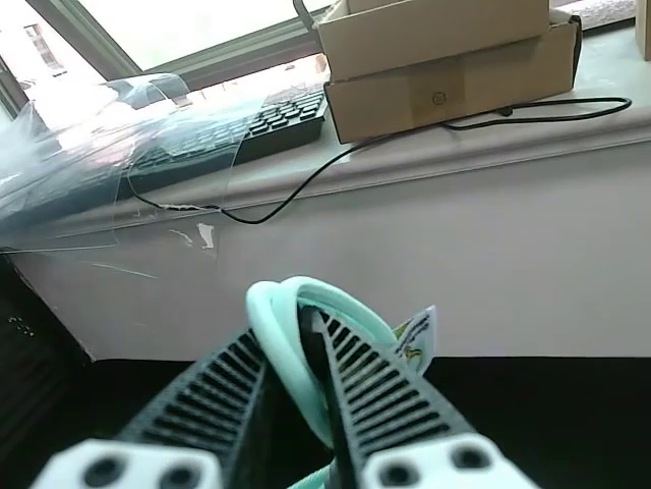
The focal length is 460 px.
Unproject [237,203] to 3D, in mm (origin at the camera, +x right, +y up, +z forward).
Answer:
(-83, 35, 453)

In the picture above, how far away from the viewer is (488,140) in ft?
1.20

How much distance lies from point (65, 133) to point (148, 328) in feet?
0.92

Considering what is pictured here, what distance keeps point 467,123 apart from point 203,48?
1.762ft

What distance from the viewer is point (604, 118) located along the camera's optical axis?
338 millimetres

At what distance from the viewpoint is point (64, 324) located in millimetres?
697

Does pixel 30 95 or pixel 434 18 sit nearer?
pixel 434 18

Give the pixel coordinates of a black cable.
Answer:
[496,121]

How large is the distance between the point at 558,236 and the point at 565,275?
1.86 inches

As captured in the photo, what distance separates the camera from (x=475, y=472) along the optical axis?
7.4 cm

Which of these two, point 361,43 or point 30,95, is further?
point 30,95

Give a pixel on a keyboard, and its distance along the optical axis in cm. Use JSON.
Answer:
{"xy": [275, 111], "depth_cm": 49.5}

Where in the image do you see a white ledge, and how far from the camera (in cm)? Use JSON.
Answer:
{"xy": [427, 164], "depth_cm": 38.5}

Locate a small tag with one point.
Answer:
(415,337)

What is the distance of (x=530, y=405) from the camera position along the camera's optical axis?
45.8 cm

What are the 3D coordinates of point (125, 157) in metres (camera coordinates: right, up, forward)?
(-0.222, 0.093, 0.525)

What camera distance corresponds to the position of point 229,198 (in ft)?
1.48

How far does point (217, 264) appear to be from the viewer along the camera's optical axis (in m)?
0.53

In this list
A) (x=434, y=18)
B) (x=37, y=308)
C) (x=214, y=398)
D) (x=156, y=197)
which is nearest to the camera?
(x=214, y=398)

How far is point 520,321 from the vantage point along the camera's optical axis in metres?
0.49

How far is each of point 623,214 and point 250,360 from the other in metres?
0.40
